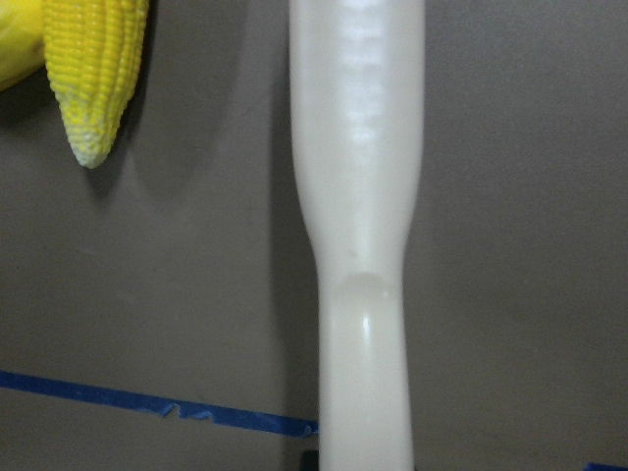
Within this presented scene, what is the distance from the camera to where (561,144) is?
212 mm

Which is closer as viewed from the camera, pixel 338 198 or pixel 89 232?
pixel 338 198

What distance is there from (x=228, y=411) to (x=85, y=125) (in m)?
0.164

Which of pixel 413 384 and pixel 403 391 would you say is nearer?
pixel 403 391

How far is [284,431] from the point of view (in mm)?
242

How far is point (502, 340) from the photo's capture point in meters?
0.222

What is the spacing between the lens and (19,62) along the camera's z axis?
223 mm

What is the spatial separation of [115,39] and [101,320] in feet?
0.488

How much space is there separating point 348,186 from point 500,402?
0.145 meters

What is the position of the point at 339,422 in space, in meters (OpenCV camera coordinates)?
(0.008, 0.060, 0.144)

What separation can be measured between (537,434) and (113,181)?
0.256 meters

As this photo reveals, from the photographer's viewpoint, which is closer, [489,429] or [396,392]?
[396,392]

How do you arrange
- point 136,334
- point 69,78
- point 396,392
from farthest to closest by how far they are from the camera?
1. point 136,334
2. point 69,78
3. point 396,392

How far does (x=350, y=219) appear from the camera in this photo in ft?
0.507

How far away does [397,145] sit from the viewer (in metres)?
0.159

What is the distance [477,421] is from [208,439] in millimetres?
143

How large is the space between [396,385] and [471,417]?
106mm

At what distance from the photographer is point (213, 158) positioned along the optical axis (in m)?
0.239

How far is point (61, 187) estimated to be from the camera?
25.4 centimetres

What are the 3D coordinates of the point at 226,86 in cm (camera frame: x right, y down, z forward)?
(-4.6, -7.7, 23.6)

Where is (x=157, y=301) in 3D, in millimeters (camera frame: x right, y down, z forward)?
(-87, 37, 250)

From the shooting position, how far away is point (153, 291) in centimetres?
25.0

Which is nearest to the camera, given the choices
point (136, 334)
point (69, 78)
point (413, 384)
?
point (69, 78)
